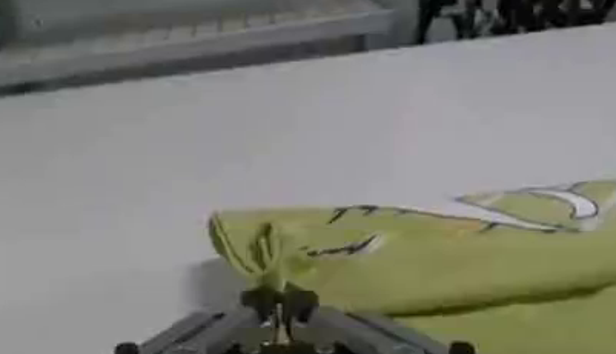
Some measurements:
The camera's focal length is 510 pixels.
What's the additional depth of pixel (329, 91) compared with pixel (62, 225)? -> 0.184 m
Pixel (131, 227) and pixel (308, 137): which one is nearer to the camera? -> pixel (131, 227)
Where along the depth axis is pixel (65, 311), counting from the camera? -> 0.259 m
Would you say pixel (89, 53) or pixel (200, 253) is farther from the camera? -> pixel (89, 53)
